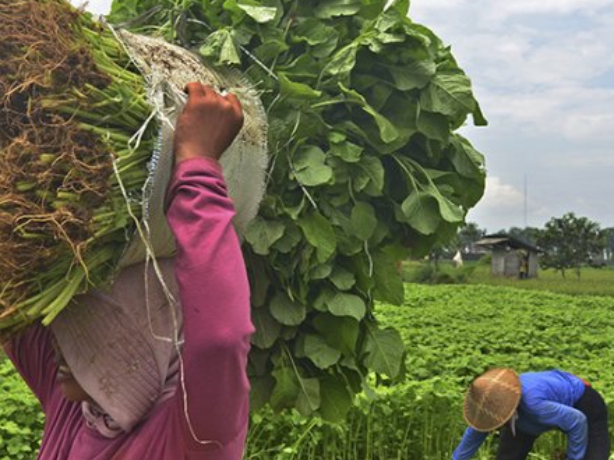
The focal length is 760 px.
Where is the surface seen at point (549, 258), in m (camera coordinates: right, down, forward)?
(14.05, 1.67, 44.26)

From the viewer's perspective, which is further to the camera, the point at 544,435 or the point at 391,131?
the point at 544,435

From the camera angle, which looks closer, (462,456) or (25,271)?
(25,271)

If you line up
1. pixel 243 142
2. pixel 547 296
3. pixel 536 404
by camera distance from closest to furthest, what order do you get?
1. pixel 243 142
2. pixel 536 404
3. pixel 547 296

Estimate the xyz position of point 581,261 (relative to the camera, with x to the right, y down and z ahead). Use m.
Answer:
(15.54, 1.79, 43.27)

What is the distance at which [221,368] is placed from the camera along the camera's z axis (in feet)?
4.05

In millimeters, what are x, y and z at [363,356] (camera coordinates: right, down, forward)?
(128, 288, 1721)

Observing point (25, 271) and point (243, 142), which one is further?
point (243, 142)

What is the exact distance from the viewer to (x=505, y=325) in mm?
11714

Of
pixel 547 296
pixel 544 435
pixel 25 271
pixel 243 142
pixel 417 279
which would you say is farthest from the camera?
pixel 417 279

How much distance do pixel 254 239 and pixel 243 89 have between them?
0.99 ft

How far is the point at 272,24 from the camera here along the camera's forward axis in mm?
1615

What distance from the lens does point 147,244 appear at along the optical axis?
125 cm

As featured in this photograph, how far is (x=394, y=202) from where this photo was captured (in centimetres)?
168

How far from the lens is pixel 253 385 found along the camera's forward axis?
170 centimetres

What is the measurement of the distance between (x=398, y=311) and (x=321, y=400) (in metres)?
11.0

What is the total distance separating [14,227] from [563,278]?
133ft

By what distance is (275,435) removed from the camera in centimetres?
547

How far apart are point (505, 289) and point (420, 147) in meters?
23.9

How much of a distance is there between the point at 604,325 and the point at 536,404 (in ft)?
31.5

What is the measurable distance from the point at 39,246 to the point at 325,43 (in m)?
0.79

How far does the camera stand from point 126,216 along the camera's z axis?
1.27 meters

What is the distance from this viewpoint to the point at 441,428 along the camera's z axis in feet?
19.1
